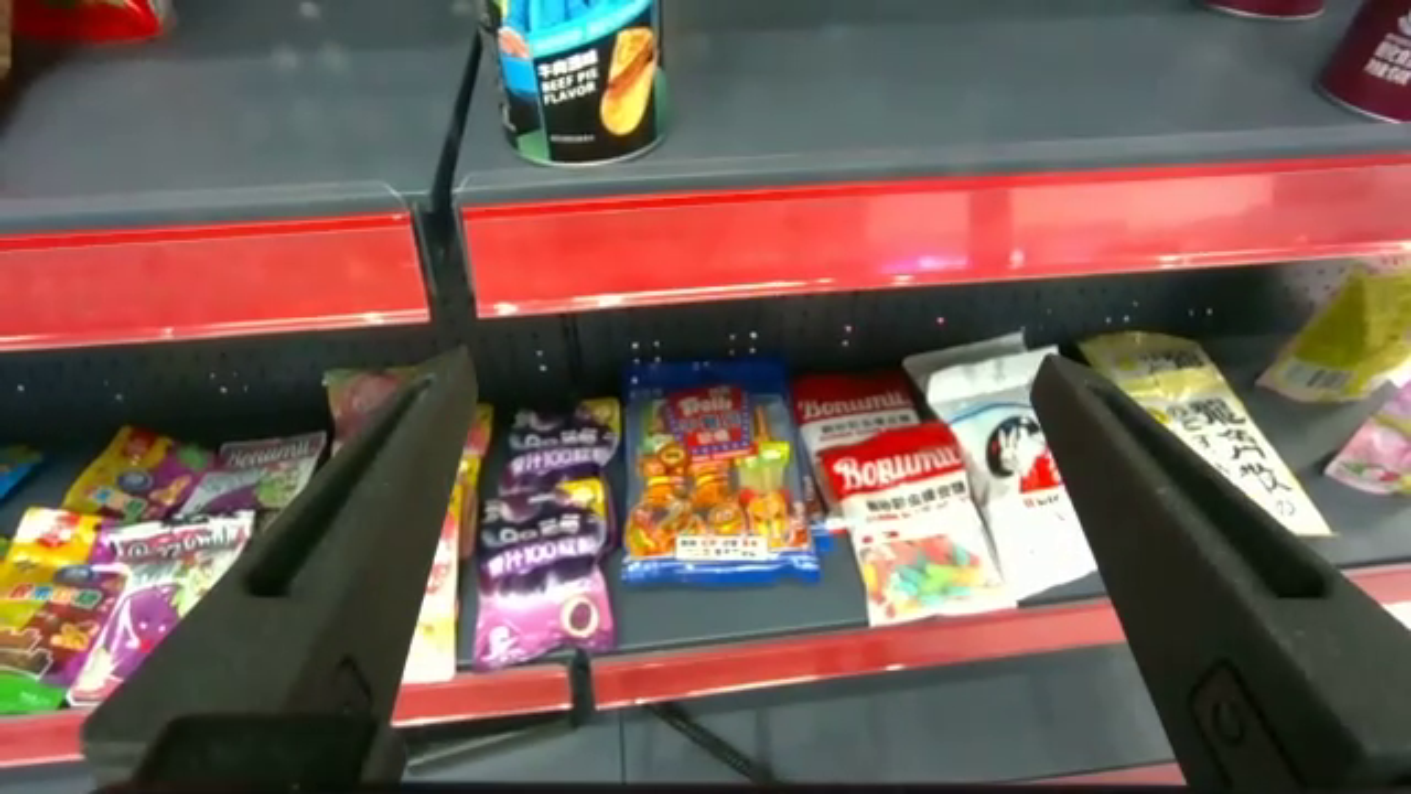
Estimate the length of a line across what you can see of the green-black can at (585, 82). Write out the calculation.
Physical size ≈ 5.5 cm
Endpoints: (503, 82), (658, 82)
Apparent size = 658 − 503 = 155 px
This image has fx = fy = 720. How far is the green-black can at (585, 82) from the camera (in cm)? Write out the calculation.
Distance = focal length × physical size ÷ apparent size = 720 × 5.5 ÷ 155 = 25.5 cm
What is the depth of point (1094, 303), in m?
0.757
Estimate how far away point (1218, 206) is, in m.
0.280
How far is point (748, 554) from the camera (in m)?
0.592
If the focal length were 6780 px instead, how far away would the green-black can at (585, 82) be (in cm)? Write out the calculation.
Distance = focal length × physical size ÷ apparent size = 6780 × 5.5 ÷ 155 = 240.6 cm
